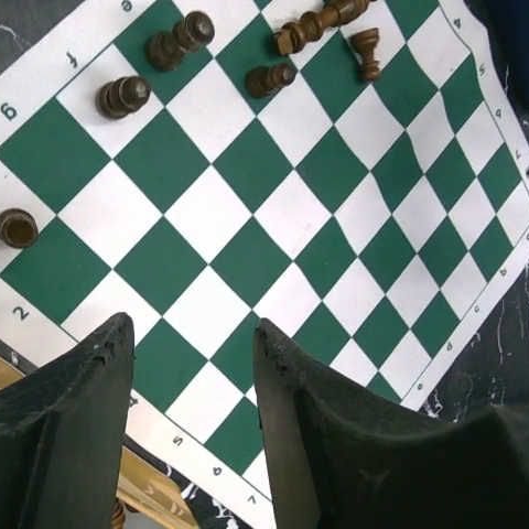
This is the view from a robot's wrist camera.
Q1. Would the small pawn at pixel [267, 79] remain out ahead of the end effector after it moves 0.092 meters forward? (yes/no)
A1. Yes.

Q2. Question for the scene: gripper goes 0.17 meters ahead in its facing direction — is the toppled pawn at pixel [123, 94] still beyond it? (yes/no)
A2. No.

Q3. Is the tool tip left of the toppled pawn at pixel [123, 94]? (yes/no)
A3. No.

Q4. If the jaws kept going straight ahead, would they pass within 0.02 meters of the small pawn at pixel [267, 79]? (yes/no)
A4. No.

